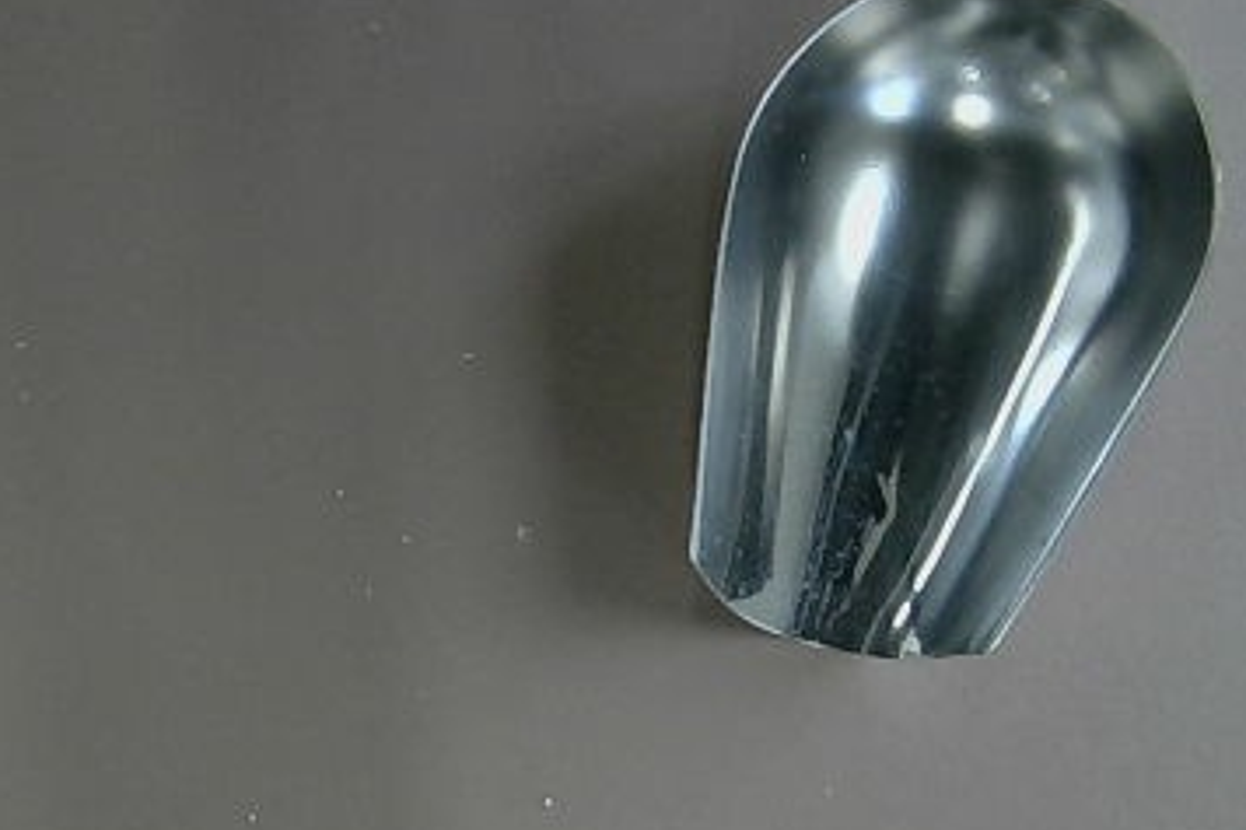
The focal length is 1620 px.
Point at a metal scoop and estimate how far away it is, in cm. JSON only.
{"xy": [967, 232], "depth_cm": 34.7}
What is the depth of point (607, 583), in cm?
37.7
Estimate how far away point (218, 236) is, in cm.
37.7
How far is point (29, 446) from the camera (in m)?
0.382
